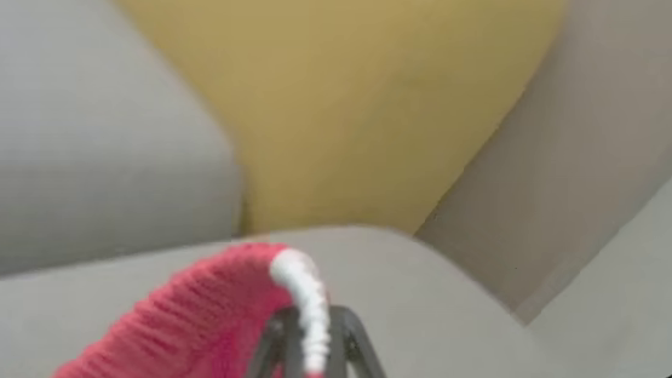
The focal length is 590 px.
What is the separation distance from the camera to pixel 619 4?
0.745m

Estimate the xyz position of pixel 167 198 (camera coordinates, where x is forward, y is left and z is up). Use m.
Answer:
(0.559, 0.159, -0.009)

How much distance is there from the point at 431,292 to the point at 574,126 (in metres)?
0.354

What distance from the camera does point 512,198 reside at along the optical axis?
82.1 centimetres

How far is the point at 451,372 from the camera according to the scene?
438 mm

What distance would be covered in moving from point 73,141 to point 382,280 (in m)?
0.293

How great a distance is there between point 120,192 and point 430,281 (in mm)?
296

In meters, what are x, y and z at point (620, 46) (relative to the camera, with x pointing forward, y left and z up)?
(0.745, -0.337, 0.166)

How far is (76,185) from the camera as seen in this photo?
49.9 cm

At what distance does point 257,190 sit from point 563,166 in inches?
15.59

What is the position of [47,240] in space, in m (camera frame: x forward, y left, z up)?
(0.483, 0.241, -0.042)

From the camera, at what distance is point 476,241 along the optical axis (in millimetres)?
864

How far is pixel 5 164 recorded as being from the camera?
460 mm

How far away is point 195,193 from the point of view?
0.581m

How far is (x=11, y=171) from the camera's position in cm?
46.3

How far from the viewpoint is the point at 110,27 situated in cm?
70.7

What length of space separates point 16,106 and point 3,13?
17.0 cm
